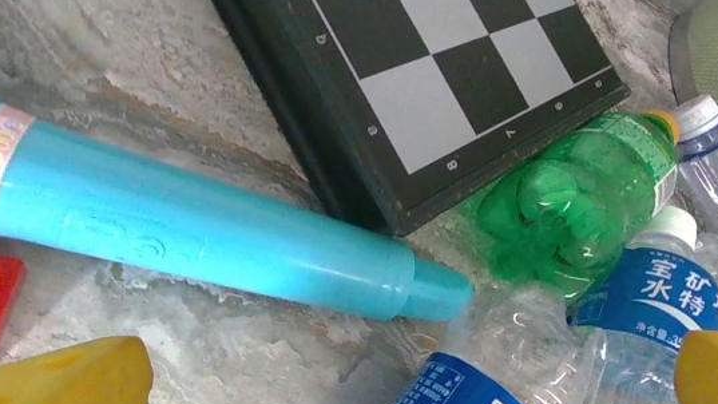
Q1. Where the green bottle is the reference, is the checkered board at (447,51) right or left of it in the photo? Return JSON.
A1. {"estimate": "left"}

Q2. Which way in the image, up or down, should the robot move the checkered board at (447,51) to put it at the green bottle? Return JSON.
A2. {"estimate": "down"}

